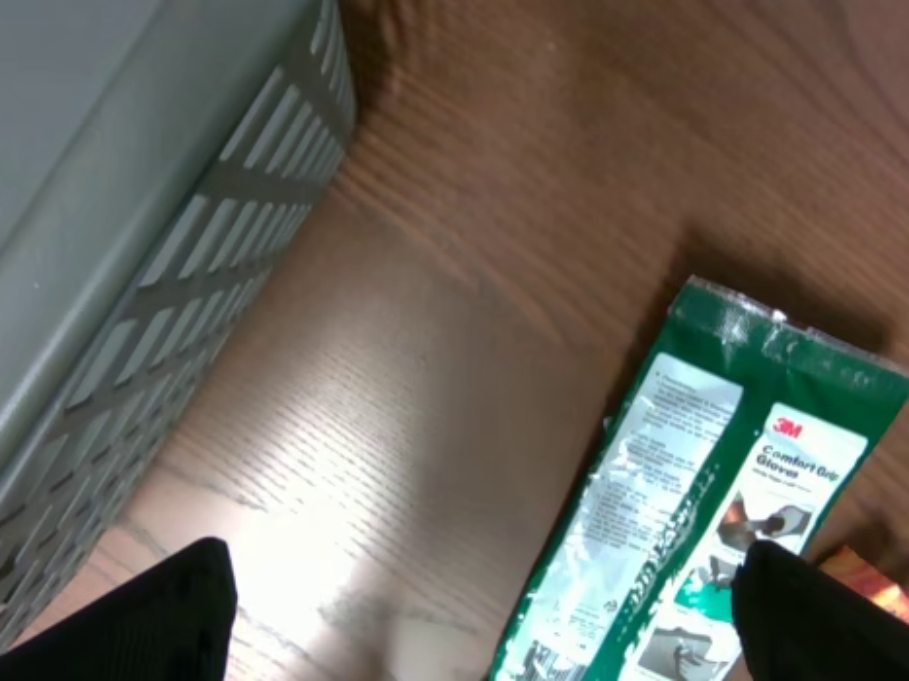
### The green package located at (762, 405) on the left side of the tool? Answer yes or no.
No

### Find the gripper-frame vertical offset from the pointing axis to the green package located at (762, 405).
105 mm down

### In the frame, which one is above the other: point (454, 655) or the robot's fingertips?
The robot's fingertips

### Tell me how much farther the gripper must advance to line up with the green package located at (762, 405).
224 mm

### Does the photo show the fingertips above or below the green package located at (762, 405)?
Below

